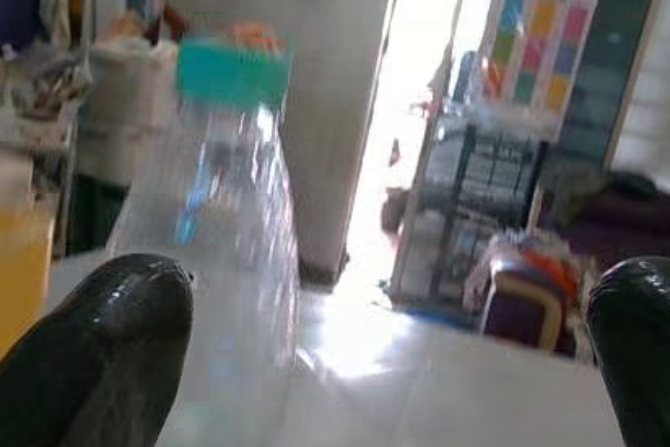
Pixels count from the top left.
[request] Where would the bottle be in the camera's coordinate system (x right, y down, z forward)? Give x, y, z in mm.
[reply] -36, -15, 183
